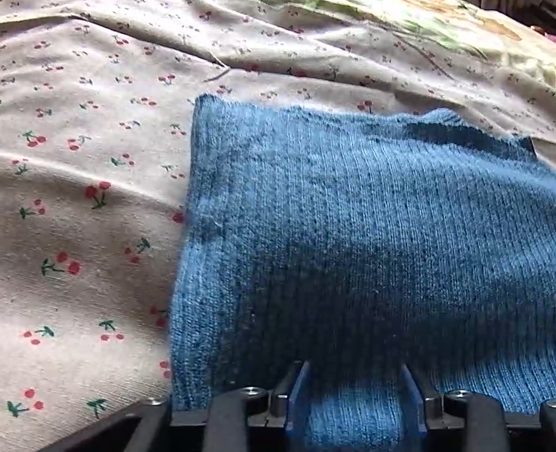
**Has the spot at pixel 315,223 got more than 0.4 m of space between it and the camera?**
Nope

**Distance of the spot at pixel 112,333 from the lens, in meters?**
Looks like 0.175 m.

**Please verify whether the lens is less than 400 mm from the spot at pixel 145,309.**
Yep

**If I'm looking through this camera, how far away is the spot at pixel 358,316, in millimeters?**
The spot at pixel 358,316 sits about 170 mm away.

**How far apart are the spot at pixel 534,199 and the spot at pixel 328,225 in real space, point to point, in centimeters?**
That's roughly 13.2 cm.

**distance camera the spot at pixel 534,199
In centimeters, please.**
The camera is 22.8 cm from the spot at pixel 534,199.

